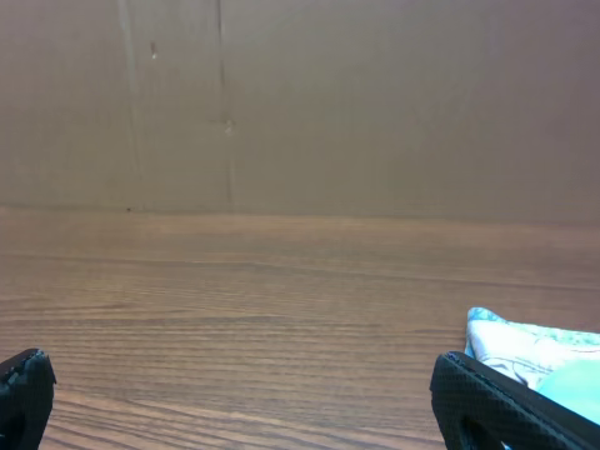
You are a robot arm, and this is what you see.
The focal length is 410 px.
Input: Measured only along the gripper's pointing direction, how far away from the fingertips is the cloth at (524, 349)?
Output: The axial distance from the jaws to the cloth at (524, 349) is 16.9 cm.
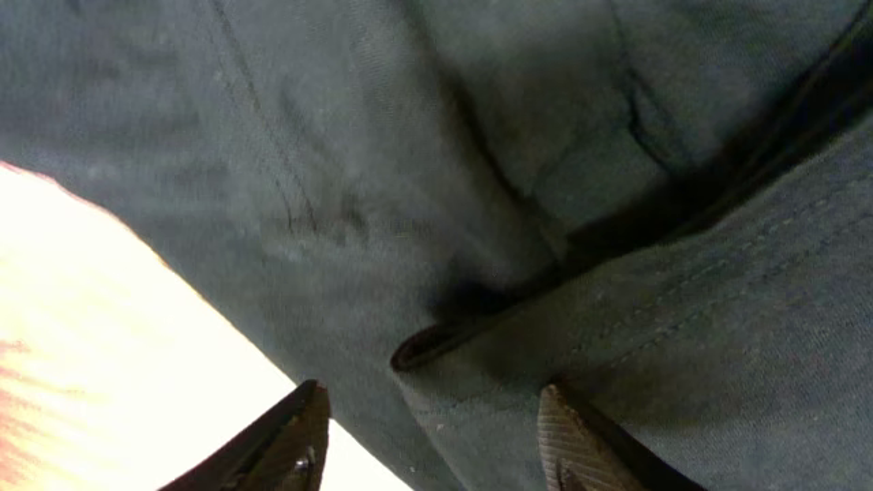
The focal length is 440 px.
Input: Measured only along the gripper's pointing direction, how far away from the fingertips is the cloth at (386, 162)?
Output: The axial distance from the jaws to the cloth at (386, 162) is 5.0 cm.
